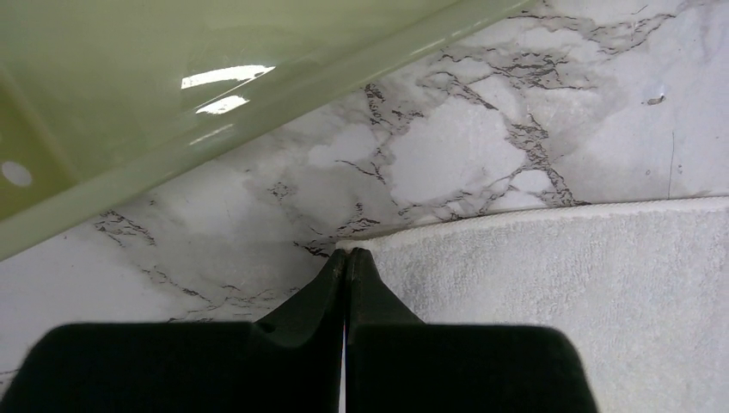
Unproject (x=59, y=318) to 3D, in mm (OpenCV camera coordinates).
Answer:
(-125, 44, 150)

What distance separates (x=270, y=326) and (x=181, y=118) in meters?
0.10

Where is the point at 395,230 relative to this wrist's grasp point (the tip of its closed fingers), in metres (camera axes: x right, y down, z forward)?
(0.019, -0.011, 0.009)

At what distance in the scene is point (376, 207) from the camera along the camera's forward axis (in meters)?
0.15

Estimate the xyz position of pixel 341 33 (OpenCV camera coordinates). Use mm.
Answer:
(-10, -65, 136)

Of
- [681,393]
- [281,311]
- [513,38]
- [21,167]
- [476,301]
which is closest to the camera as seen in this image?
[281,311]

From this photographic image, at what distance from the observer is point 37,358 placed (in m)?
0.03

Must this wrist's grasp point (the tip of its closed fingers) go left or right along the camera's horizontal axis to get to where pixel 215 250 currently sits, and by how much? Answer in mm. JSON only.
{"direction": "left", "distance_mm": 55}

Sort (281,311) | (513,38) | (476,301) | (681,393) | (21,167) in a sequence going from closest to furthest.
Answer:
(281,311), (21,167), (513,38), (476,301), (681,393)

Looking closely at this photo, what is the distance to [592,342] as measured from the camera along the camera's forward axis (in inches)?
7.18

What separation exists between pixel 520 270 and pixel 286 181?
0.11 metres

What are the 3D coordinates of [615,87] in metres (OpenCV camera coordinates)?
(0.104, -0.052, 0.155)

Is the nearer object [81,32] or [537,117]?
[81,32]

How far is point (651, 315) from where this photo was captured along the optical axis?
0.18 meters

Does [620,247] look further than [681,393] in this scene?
No

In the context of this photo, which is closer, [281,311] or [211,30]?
[281,311]

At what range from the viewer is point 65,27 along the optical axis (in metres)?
0.12

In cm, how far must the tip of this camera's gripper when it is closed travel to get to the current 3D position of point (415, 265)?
3.1

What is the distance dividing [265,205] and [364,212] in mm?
40

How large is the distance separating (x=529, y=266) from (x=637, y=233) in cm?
5.4

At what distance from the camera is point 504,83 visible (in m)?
0.15

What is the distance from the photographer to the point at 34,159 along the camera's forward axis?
12.2 centimetres

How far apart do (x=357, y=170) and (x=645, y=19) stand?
0.13 metres

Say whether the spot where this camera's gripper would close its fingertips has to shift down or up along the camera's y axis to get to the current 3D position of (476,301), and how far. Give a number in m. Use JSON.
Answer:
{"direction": "down", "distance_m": 0.022}

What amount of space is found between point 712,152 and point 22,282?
29.7 centimetres

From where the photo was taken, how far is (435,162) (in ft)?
0.50

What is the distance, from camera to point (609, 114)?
15.7 centimetres
